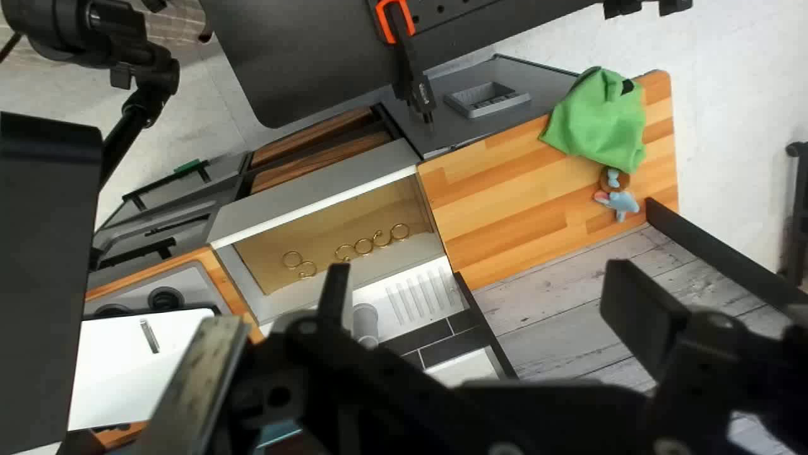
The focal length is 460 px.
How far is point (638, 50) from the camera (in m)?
1.344
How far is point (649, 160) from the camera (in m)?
0.813
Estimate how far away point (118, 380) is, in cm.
73.7
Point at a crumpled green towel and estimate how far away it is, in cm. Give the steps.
Location: (596, 124)
Opposite edges: (586, 158), (625, 78)
Size in pixels = sqrt((625 - 586)**2 + (158 - 78)**2) = 89 px
Real size ~ 13.9 cm
Depth = focal length * real size / size in pixels = 460 * 13.9 / 89 = 71.8 cm
